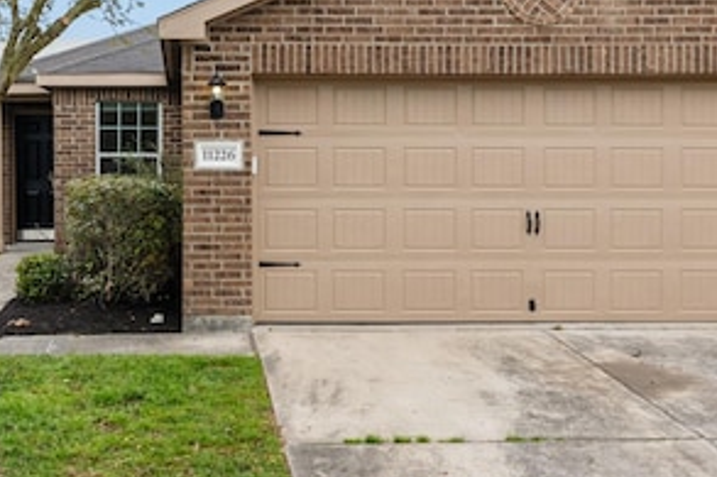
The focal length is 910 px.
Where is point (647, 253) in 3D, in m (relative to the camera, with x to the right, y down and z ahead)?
(2.50, 0.11, 8.61)

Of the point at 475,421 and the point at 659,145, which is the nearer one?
the point at 475,421

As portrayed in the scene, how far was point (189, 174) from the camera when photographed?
300 inches

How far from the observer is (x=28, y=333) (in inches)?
297

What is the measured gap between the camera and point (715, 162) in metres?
8.63

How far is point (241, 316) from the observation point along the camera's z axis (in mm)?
7867

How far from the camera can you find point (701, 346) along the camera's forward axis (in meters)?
7.92

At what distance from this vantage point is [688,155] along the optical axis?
8560 mm

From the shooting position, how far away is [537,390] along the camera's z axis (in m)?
6.37

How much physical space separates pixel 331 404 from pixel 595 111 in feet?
13.3

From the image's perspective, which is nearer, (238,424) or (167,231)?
(238,424)

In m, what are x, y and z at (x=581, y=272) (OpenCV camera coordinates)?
(1.93, 0.29, 8.54)

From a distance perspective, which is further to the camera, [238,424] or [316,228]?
[316,228]

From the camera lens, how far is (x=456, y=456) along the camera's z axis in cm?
503

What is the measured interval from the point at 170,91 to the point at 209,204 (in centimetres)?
445

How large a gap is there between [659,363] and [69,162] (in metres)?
8.53

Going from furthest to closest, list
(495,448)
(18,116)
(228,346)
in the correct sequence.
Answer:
(18,116)
(228,346)
(495,448)

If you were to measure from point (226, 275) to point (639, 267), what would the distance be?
12.1 feet

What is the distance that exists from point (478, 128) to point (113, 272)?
147 inches

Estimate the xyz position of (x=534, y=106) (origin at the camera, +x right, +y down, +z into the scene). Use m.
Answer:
(1.52, -1.18, 8.35)

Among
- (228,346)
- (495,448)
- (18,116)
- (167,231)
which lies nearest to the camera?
(495,448)

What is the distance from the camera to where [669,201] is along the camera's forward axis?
8.58 meters

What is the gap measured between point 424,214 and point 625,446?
10.9 ft
